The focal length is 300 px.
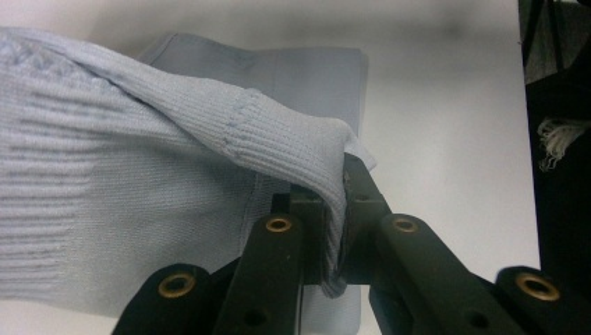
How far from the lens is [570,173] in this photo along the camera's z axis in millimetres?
216

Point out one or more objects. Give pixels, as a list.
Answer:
- garment [141, 183]

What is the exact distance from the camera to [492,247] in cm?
16.5

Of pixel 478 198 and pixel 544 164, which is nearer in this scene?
pixel 478 198

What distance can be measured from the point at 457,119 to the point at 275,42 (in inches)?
5.39

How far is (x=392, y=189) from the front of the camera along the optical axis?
0.592 ft

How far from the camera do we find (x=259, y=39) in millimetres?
226

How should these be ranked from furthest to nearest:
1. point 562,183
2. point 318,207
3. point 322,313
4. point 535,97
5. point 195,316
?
point 535,97 > point 562,183 > point 322,313 > point 318,207 > point 195,316

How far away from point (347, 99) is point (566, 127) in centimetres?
18.2

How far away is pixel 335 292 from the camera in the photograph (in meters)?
0.089

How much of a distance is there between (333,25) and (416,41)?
0.060 metres

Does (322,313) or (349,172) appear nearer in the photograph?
(349,172)

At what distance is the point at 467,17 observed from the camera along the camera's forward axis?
0.215m

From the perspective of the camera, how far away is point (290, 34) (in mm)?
225

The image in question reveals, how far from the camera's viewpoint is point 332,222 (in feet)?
0.284

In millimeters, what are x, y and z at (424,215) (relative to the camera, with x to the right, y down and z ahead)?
(74, 28, 174)

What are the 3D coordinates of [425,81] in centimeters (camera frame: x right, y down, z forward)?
(8.7, -5.8, 20.2)

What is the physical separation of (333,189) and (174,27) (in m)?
0.219
